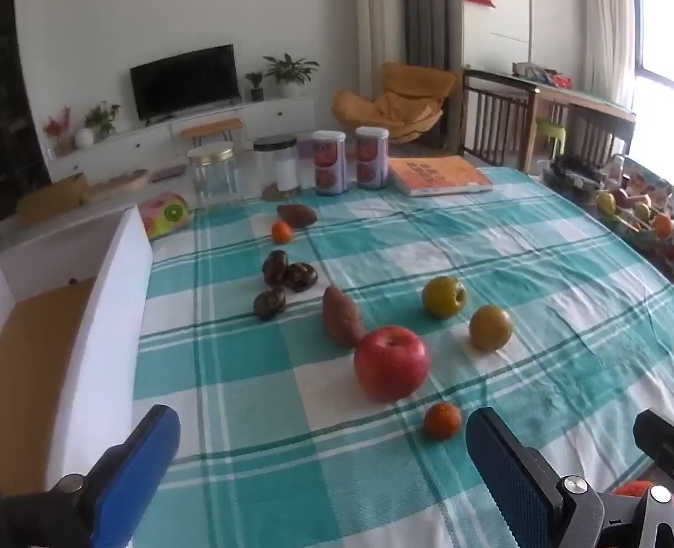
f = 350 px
**Question:** Is point <149, 129> more in the foreground than point <295, 217>?
**Answer:** nope

**Question:** Estimate the camera's range to point <110, 61>. Measure in cm. Reply in plain English.
**Answer:** The distance from the camera to point <110, 61> is 203.3 centimeters.

**Question:** What depth does the camera see point <64, 217> at (cm)? Reply in plain English.
**Answer:** By my estimate, point <64, 217> is 206.5 centimeters from the camera.

**Question:** Work out whether point <209, 189> or point <190, 482> is the more distant one. Reply in plain English.
**Answer:** Of point <209, 189> and point <190, 482>, the one with the larger depth is point <209, 189>.

**Question:** Please tell me the depth of point <477, 389> as seen from the camera. Measure in cm. Reply in plain English.
**Answer:** Point <477, 389> lies at roughly 31.0 centimeters from the camera.

